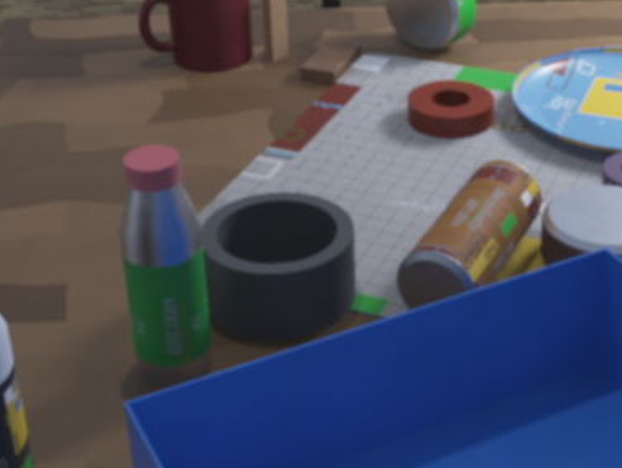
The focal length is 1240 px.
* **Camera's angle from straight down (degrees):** 58
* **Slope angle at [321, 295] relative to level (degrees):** 90
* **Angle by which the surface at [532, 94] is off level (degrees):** 21
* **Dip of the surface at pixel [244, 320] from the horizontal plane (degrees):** 90
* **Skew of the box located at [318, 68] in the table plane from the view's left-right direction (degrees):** 67
